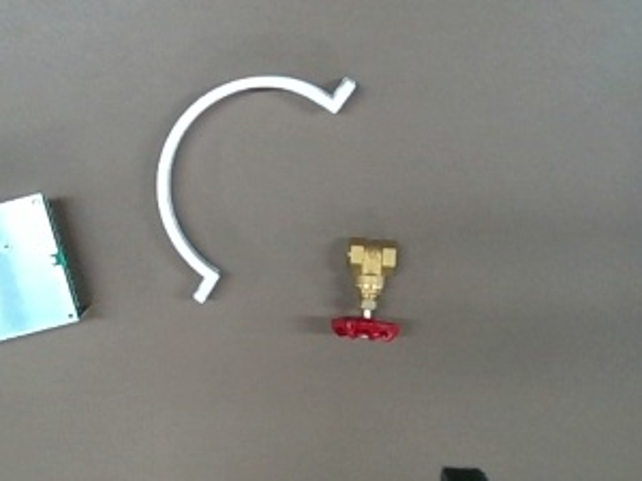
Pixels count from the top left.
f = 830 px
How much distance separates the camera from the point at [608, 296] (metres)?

0.665 m

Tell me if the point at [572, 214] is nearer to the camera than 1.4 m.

yes

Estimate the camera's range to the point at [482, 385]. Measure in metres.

0.671 m

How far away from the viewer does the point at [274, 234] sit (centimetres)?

63.7 cm

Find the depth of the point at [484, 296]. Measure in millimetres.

658 mm

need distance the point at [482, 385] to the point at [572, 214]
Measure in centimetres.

15.0 cm

